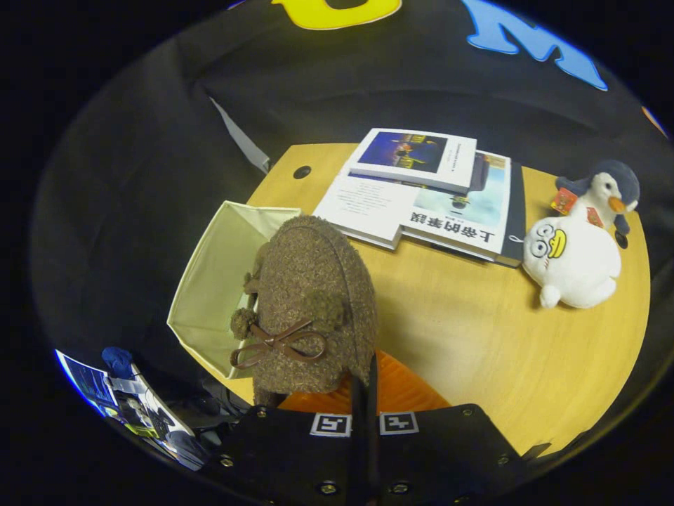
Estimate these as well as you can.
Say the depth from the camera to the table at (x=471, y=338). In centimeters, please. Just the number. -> 29.6
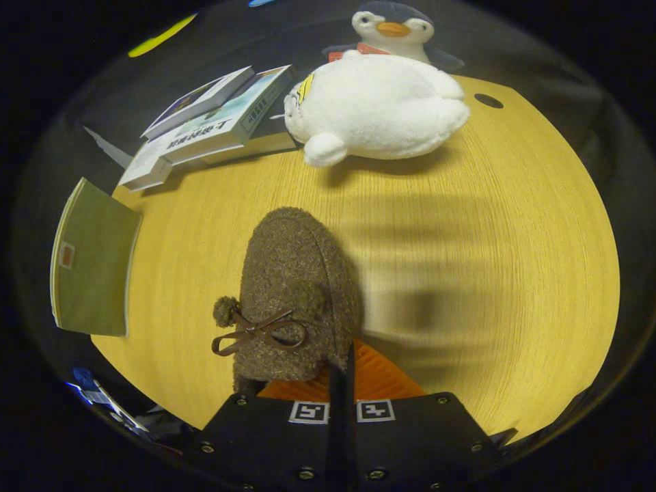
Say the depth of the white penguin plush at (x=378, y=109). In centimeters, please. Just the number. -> 13.7
